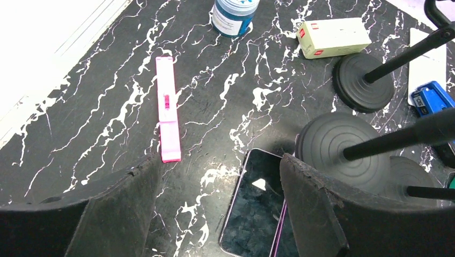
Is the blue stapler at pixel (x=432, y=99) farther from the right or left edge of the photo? Left
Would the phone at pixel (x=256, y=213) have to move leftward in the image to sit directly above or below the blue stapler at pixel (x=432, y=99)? No
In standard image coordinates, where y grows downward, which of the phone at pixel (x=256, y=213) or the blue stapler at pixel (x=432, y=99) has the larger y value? The phone
